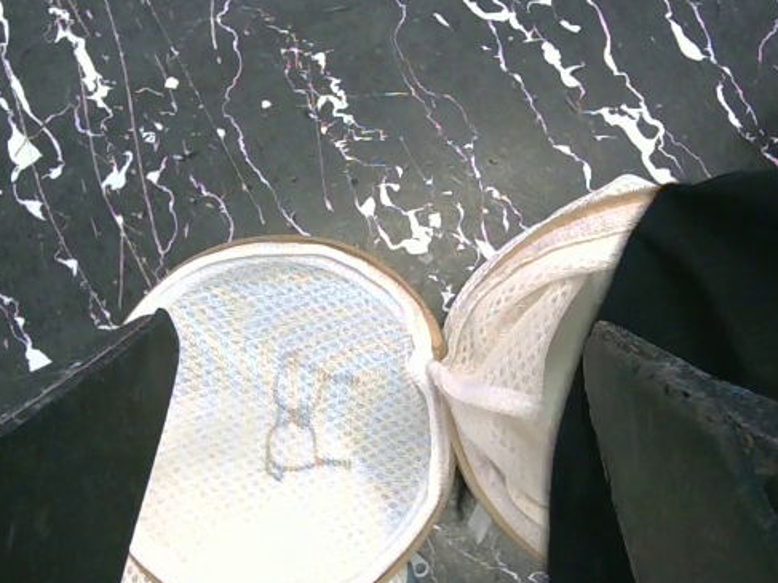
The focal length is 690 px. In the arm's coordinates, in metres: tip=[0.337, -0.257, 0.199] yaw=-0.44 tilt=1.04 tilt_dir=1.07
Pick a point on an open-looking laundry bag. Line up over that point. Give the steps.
Open-looking laundry bag: pixel (339, 398)
Spot straight below the gripper: (350, 351)
Offset right in the image: about -0.005 m
Offset up in the image: about -0.021 m
Image right, in the arm's axes = (cos(yaw), sin(yaw)) = (cos(-0.44), sin(-0.44)) = (0.905, -0.426)
Image up, in the arm's axes = (-sin(yaw), cos(yaw)) = (0.426, 0.905)
Move = offset right * image right + offset up * image up = -0.005 * (0.905, -0.426) + (-0.021) * (0.426, 0.905) = (-0.013, -0.017) m
Target = tip + move = (0.337, -0.257) + (-0.013, -0.017) = (0.324, -0.274) m
Length of the move = sqrt((-0.013)^2 + (-0.017)^2) = 0.021 m
Lined up to begin with (within 0.02 m)? 0.021 >= 0.02, so no
